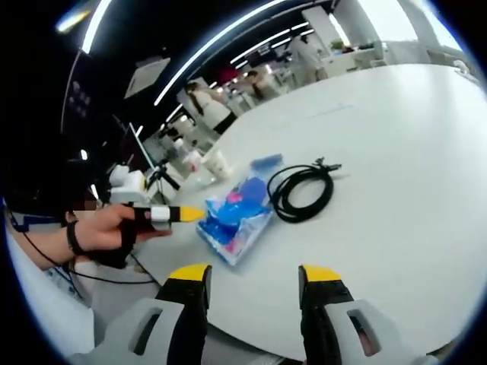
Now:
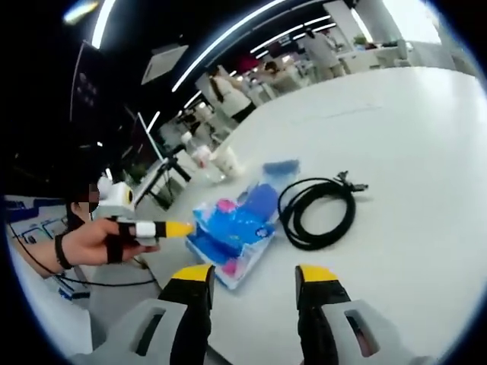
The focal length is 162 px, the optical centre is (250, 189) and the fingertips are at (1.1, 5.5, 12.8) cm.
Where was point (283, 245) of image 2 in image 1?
[278, 224]
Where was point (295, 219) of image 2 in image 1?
[283, 199]
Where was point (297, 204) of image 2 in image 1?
[283, 189]
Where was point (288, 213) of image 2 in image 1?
[277, 196]
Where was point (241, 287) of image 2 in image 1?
[241, 264]
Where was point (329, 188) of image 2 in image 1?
[310, 173]
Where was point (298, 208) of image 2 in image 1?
[285, 193]
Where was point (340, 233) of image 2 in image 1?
[319, 207]
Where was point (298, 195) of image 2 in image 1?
[284, 181]
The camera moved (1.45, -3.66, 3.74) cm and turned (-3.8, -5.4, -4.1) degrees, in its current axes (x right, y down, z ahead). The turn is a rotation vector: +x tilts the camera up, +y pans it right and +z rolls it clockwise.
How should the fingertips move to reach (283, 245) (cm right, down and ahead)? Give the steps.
Match in image 1: (278, 224)
Lens distortion: too large to triangulate
Depth by eye ≈ 21.0 cm
Right of the camera ≈ 4.5 cm
Down from the camera ≈ 7.6 cm
From the fingertips = (right, down, depth) - fingertips = (4.5, 7.6, 21.0) - (1.1, 5.5, 12.8) = (3.4, 2.1, 8.2) cm
Between the fingers? no
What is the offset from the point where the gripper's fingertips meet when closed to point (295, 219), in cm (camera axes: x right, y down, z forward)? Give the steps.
Match in image 1: (283, 199)
Lens distortion: small
Corrected for the turn = (283, 199) rotated by (3.8, 5.4, 4.1) degrees = (299, 191)
Shift in y = 191 - 219 = -28 px
Pixels from centre = 191 - 189 = 2 px
Depth = (focal length × move down - pixels from centre × move ahead) / shift = (162 × (-3.66) - 2 × 3.74) / (-28) = (-592.92 - 7.48) / (-28) = -600.4 / (-28) = 21.4 cm
Right of the camera ≈ 6.2 cm
Down from the camera ≈ 4.1 cm
From the fingertips = (right, down, depth) - fingertips = (6.2, 4.1, 21.4) - (1.1, 5.5, 12.8) = (5.1, -1.4, 8.6) cm
Between the fingers? no
